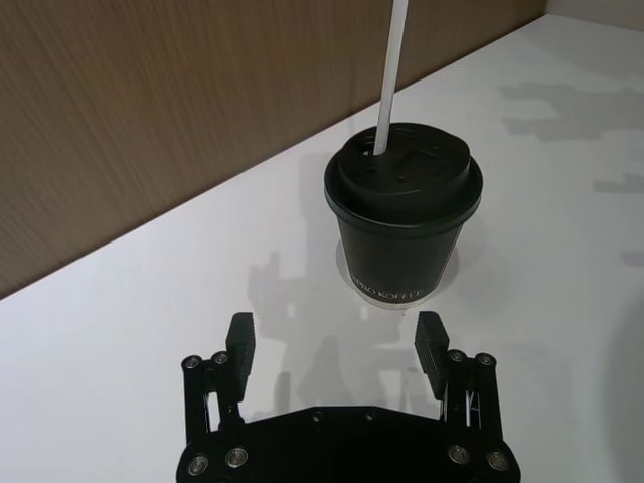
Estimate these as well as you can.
Input: Given the spot at pixel 233,383 and the spot at pixel 588,226, return the one closer to the camera.
Output: The spot at pixel 233,383, it seems.
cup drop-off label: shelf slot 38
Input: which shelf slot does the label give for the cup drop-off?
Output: The label says shelf slot 38.
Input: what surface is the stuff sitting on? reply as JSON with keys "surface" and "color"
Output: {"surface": "flat tabletop or counter", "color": "white"}
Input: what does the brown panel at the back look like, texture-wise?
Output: It has a fine, streaky wood-grain pattern.
Input: Find which of the spot at pixel 467,54 and the cup at 403,216 lies farther from the camera.
Output: The spot at pixel 467,54 is farther.
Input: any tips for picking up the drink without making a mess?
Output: Grip the cup gently around its body, keep it upright, and stay clear of the straw.
